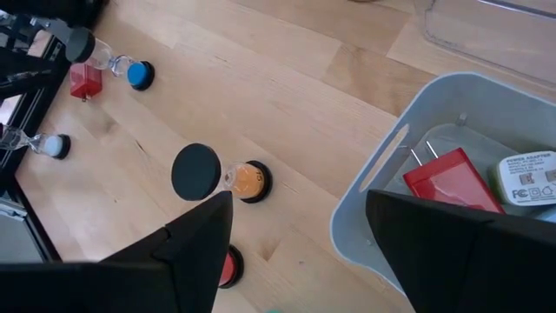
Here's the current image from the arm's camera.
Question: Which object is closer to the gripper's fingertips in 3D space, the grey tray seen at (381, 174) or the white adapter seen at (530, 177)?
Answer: grey tray

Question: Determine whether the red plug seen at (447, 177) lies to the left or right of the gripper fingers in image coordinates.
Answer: right

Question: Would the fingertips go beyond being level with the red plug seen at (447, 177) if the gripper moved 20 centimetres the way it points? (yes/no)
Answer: yes

